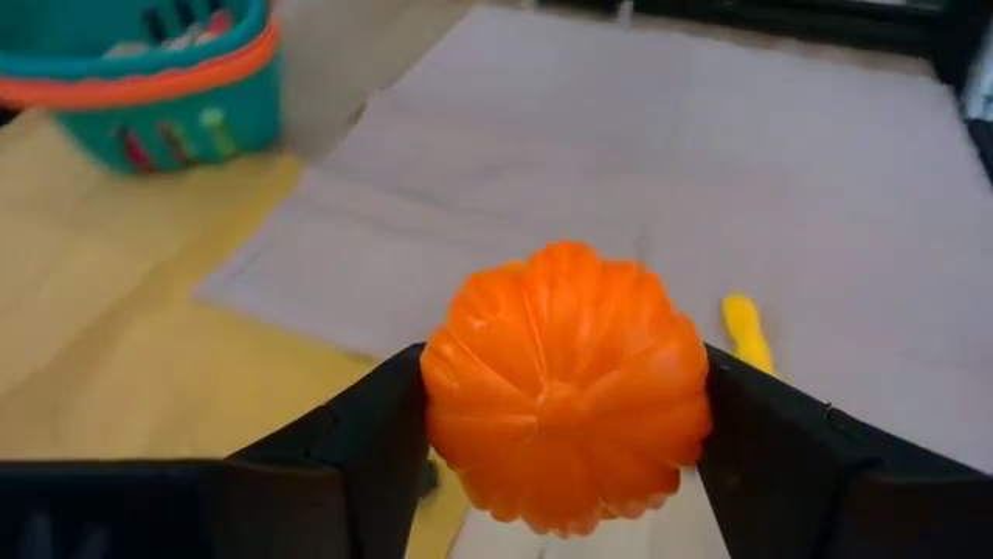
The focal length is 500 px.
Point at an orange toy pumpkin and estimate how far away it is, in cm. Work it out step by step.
Position in the image: (567, 385)
Edge pixels: (430, 444), (699, 338)
Span in pixels = sqrt((699 - 430)^2 + (444 - 338)^2) = 289 px
True span: about 4.7 cm
Distance from the camera = focal length * true span / span in pixels = 500 * 4.7 / 289 = 8.1 cm
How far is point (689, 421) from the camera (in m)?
0.083
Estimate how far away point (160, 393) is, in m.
0.241
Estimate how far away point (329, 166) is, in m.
0.358
